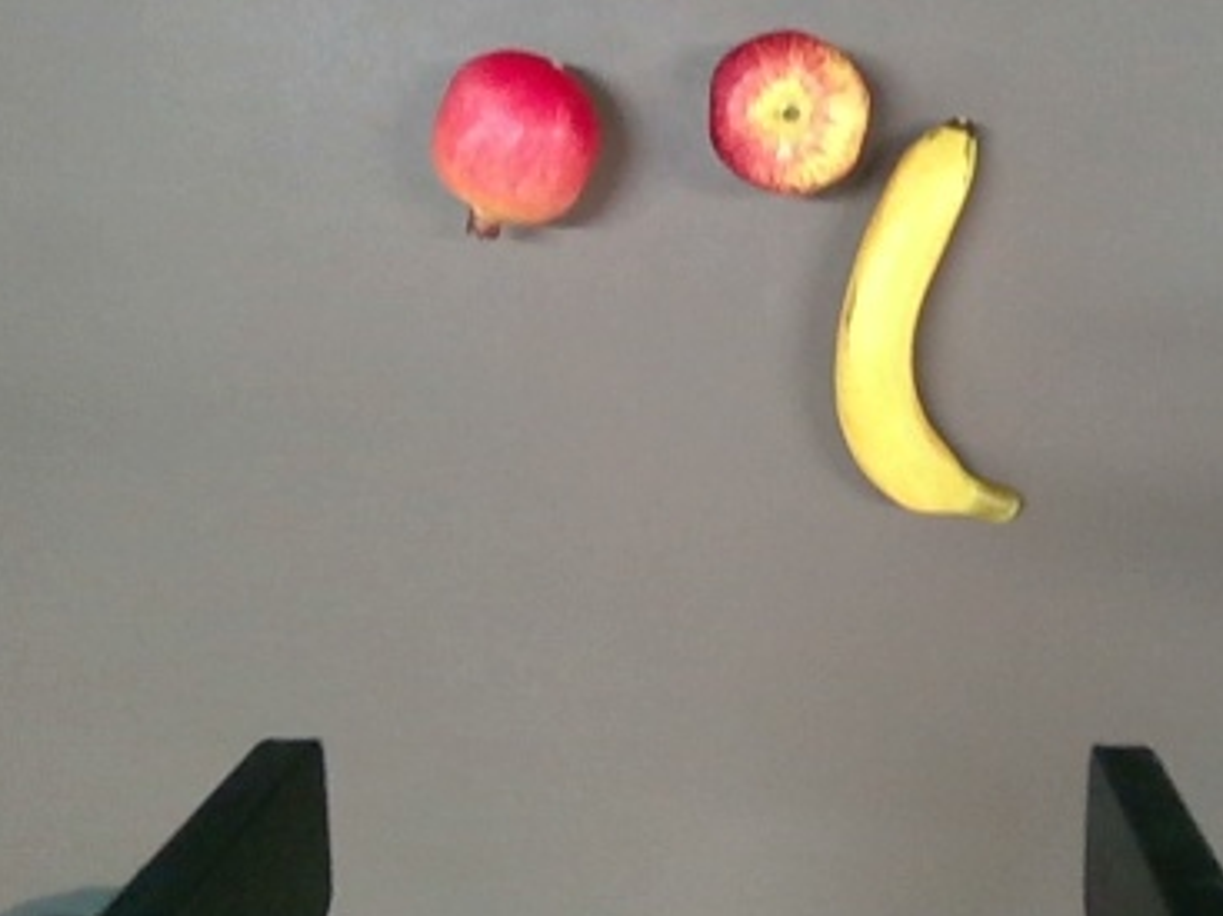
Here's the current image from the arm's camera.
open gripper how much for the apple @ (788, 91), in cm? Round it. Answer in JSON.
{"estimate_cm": 7}

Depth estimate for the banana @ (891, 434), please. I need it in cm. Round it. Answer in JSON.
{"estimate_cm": 60}

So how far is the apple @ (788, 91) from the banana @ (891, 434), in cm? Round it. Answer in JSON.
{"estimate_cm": 17}

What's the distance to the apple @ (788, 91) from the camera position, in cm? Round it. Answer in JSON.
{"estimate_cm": 56}

